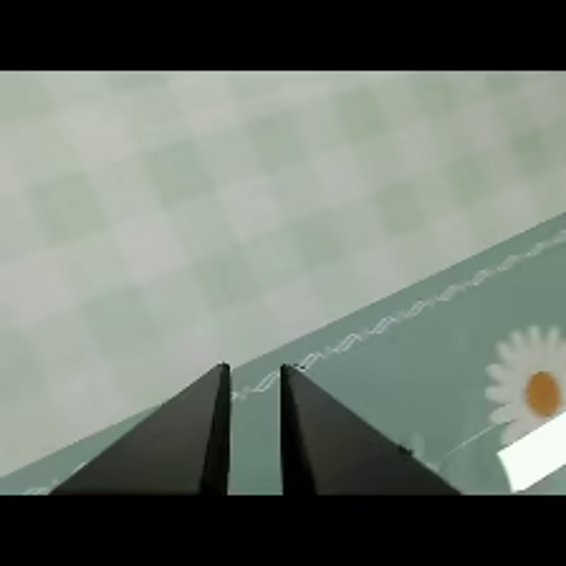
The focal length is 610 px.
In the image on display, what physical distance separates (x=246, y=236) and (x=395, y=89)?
0.18 metres

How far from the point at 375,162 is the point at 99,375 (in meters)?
0.26

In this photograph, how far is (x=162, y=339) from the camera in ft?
1.31

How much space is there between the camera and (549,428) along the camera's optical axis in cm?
52.2

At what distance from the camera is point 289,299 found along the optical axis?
0.44 meters

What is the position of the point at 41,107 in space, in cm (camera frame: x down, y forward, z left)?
(-11.5, 37.5, 13.7)

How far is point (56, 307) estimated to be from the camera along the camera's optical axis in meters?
0.37

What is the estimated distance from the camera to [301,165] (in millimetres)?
450

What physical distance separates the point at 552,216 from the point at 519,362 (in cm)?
14.0

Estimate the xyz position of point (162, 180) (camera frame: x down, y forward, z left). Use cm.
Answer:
(-7.5, 40.6, 6.7)

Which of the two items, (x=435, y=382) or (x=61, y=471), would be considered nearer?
(x=61, y=471)

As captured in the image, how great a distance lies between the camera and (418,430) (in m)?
0.47

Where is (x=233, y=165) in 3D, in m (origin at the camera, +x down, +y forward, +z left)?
(-0.090, 0.428, 0.021)

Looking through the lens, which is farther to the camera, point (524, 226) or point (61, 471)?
point (524, 226)

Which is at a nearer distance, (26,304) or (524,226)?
(26,304)

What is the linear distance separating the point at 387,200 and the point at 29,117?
0.27 m

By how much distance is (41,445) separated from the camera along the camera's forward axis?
1.208 ft

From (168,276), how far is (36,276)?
0.08 m

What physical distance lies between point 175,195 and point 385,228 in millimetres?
170

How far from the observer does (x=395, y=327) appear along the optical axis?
1.554 ft

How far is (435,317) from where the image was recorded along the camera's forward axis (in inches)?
19.28
